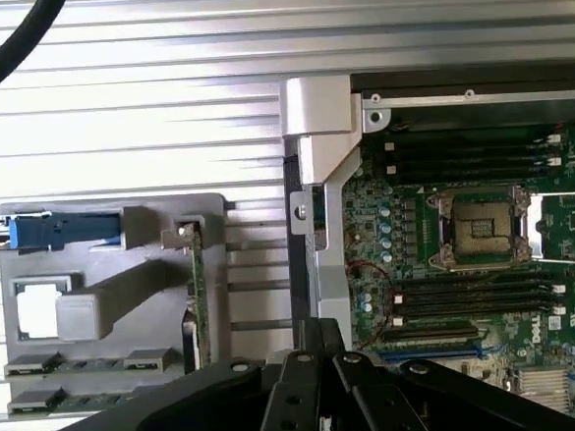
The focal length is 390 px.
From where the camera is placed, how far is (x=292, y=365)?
104 millimetres

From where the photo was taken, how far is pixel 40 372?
0.353 meters

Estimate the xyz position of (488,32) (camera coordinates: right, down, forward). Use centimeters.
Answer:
(19.3, -17.5, 36.9)

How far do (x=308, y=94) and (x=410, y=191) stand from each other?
0.189 metres

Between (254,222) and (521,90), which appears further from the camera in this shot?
(254,222)

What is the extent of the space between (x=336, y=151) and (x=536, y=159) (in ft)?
0.811

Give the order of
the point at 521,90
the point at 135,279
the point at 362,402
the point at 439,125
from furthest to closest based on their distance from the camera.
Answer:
the point at 439,125, the point at 135,279, the point at 521,90, the point at 362,402

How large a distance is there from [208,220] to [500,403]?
0.315 meters

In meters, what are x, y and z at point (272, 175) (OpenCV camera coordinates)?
(-0.014, -0.039, 0.375)

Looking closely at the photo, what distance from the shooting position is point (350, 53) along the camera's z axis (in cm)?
37.0

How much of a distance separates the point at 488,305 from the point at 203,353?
263 millimetres

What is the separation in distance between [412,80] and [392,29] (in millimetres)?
200

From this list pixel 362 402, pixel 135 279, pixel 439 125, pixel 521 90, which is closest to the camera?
pixel 362 402

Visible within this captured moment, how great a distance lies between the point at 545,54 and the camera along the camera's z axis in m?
0.368

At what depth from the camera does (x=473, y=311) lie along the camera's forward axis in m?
0.360

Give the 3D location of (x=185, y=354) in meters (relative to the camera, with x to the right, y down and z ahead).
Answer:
(-0.080, 0.110, 0.301)

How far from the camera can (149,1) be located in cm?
36.9

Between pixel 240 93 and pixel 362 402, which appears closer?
pixel 362 402

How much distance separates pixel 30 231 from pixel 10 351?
9.22 inches

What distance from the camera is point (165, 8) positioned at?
14.53 inches

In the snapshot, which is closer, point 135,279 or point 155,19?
point 135,279

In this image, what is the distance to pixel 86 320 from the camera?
0.231 meters

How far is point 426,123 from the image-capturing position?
0.340m
